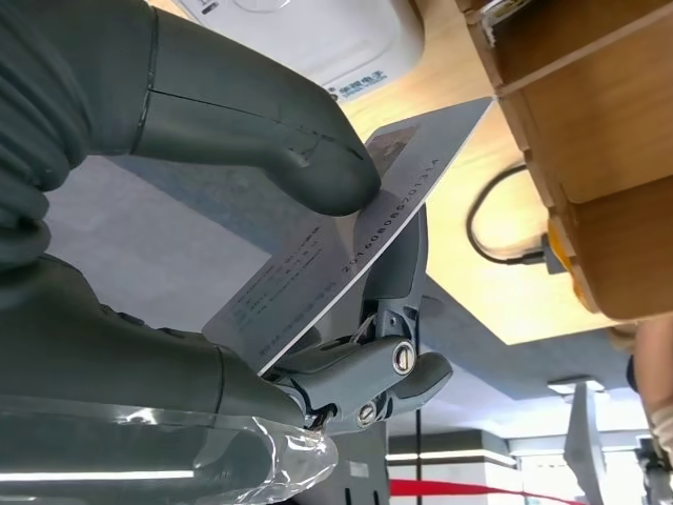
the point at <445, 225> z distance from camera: 38 cm
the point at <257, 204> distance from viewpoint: 173 cm
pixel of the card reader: <317, 35>
